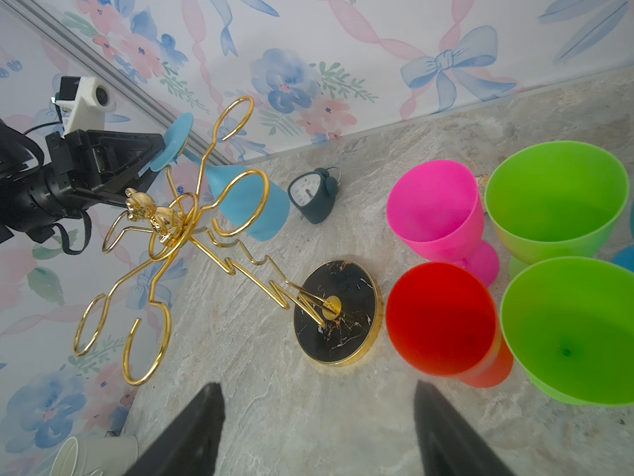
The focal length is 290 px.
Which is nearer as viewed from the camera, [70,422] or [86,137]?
[86,137]

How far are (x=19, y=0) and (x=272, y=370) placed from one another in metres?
0.84

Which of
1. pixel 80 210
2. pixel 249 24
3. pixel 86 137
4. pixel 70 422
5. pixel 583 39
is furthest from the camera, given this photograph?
pixel 70 422

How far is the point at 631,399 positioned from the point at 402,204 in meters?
0.21

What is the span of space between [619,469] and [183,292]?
0.80 metres

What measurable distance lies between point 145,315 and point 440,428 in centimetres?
85.8

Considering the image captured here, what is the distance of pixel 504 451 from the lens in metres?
0.30

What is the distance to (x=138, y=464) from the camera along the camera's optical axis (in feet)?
0.22

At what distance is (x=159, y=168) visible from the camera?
318 millimetres

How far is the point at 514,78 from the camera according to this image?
44.7 cm

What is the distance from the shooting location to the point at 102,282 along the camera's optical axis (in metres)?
0.69

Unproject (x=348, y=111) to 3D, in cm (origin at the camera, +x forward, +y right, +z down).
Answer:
(60.4, 6.4, -24.8)

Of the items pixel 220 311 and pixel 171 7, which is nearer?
pixel 171 7

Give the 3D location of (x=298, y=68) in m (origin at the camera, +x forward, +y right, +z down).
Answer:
(0.547, -0.035, -0.302)

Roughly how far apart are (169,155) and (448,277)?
303mm

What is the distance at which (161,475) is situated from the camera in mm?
62

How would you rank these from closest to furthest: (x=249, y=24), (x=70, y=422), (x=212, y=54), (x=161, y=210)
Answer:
(x=161, y=210)
(x=249, y=24)
(x=212, y=54)
(x=70, y=422)

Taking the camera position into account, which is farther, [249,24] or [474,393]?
[249,24]

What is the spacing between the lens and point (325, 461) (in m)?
0.39

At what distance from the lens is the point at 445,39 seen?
0.43 meters

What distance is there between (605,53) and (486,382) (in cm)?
43.2

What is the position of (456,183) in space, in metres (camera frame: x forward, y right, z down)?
(0.294, 0.142, -0.052)

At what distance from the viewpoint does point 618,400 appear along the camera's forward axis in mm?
165
